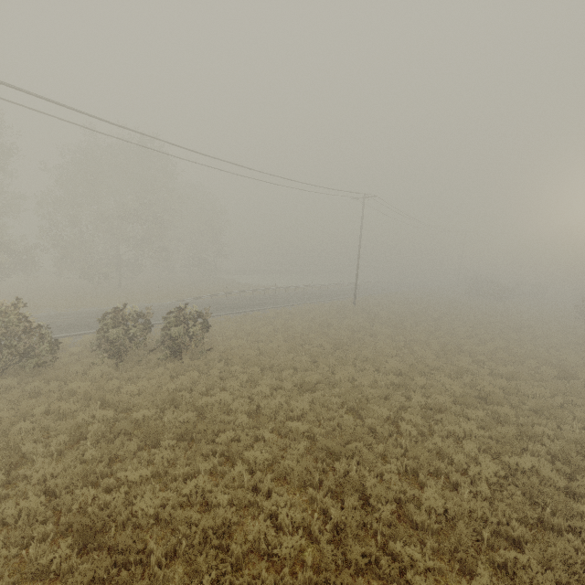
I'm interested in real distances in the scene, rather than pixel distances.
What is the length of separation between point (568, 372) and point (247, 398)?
52.0ft

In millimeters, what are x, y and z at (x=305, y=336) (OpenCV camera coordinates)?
(865, 2894, 19094)

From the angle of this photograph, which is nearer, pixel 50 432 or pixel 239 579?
pixel 239 579

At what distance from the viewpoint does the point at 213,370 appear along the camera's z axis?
13.2 m

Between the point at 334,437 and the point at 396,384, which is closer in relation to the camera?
the point at 334,437

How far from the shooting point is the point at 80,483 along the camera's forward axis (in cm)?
638

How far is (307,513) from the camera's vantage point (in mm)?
6684

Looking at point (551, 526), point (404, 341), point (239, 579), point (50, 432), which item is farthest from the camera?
point (404, 341)

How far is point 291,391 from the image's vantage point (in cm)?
1198

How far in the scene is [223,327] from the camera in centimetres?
1992

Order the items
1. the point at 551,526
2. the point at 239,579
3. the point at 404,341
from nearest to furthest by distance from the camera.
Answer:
1. the point at 239,579
2. the point at 551,526
3. the point at 404,341

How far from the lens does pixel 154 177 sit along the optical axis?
34.3 m

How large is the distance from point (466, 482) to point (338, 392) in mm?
5630

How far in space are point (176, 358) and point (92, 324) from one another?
946cm

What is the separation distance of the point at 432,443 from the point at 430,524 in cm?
329

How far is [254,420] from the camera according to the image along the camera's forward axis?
10195 mm

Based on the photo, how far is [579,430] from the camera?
9836mm

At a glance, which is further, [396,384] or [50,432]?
[396,384]

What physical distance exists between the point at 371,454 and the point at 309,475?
194 cm

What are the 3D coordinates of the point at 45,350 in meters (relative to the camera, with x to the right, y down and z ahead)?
(-10.24, 2.40, 12.12)

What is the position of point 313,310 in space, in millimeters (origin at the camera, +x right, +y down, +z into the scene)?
(2101, 1743, 28609)
